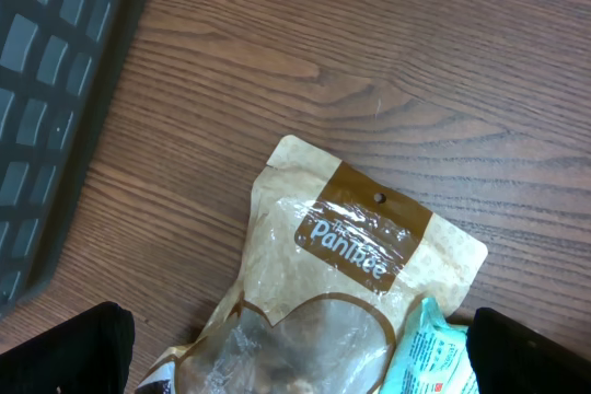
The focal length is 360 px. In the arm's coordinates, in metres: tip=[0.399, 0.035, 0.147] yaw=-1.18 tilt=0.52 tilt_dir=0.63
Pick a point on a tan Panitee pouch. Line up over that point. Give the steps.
Tan Panitee pouch: pixel (352, 252)
Going straight down, the gripper lands at: (322, 260)
Error right in the picture ≈ 0.019 m
Error up in the picture ≈ 0.005 m
Picture right, in the arm's axes = (cos(yaw), sin(yaw)) = (cos(-1.18), sin(-1.18)) = (0.381, -0.925)
Picture up, in the arm's axes = (-sin(yaw), cos(yaw)) = (0.925, 0.381)
Move = error right × picture right + error up × picture up = 0.019 × (0.381, -0.925) + 0.005 × (0.925, 0.381) = (0.012, -0.016) m
Target = tip + move = (0.399, 0.035) + (0.012, -0.016) = (0.411, 0.019) m
Distance to move = √(0.012² + (-0.016)²) = 0.02000 m
Lined up before moving (within 0.02 m)? 0.02000 ≥ 0.02, so no
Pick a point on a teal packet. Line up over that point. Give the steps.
Teal packet: pixel (430, 368)
Going straight down, the gripper lands at: (322, 260)
Error right in the picture ≈ 0.064 m
Error up in the picture ≈ -0.060 m
Picture right, in the arm's axes = (cos(yaw), sin(yaw)) = (cos(-1.18), sin(-1.18)) = (0.381, -0.925)
Picture up, in the arm's axes = (-sin(yaw), cos(yaw)) = (0.925, 0.381)
Move = error right × picture right + error up × picture up = 0.064 × (0.381, -0.925) + (-0.060) × (0.925, 0.381) = (-0.031, -0.082) m
Target = tip + move = (0.399, 0.035) + (-0.031, -0.082) = (0.368, -0.047) m
Distance to move = √((-0.031)² + (-0.082)²) = 0.088 m
Lined up before moving (within 0.02 m)? 0.088 ≥ 0.02, so no
